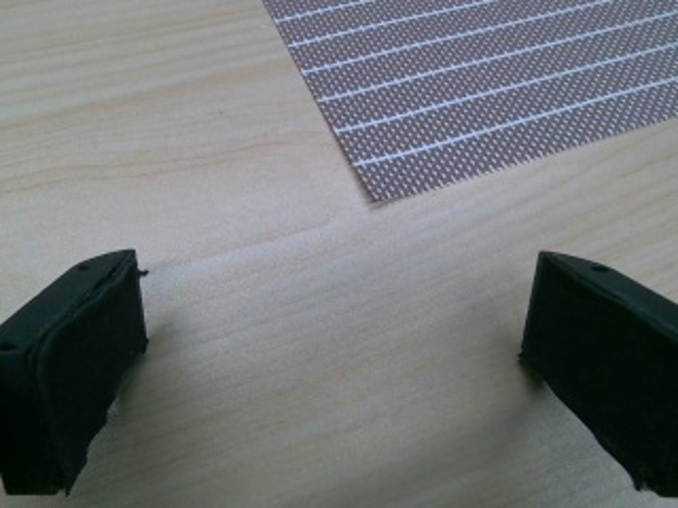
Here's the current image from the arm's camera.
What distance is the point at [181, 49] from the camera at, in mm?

Approx. 141 millimetres

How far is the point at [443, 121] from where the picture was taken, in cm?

Approx. 13.3 centimetres

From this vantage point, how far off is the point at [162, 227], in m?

Approx. 0.110 metres

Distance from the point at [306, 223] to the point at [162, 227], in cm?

Approx. 3.6 centimetres

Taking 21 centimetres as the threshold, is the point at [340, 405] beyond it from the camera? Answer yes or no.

No

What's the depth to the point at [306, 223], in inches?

Approx. 4.5 inches

